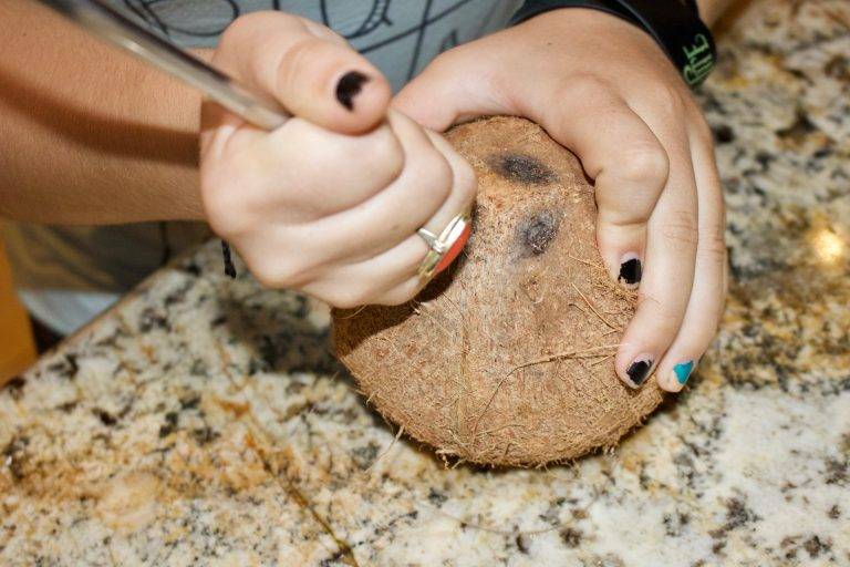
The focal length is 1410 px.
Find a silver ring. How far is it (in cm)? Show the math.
Pixel: (442, 243)
Edges: (420, 276), (465, 213)
Apparent span = sqrt((465 - 420)**2 + (276 - 213)**2) = 77 px
True span ~ 2.4 cm
Depth = focal length * true span / apparent span = 1410 * 2.4 / 77 = 43.9 cm
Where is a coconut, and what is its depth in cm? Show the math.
Pixel: (506, 320)
Edges: (483, 463), (542, 131)
Apparent span = sqrt((542 - 483)**2 + (463 - 131)**2) = 337 px
True span ~ 11.8 cm
Depth = focal length * true span / apparent span = 1410 * 11.8 / 337 = 49.4 cm
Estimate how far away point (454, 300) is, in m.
0.485
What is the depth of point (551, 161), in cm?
49.3
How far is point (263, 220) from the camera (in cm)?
40.3
